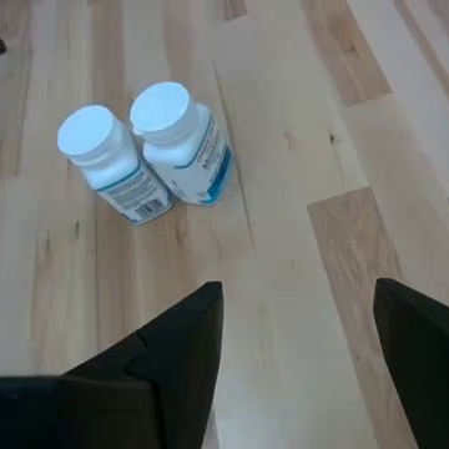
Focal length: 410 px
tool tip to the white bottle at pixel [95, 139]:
190 millimeters.
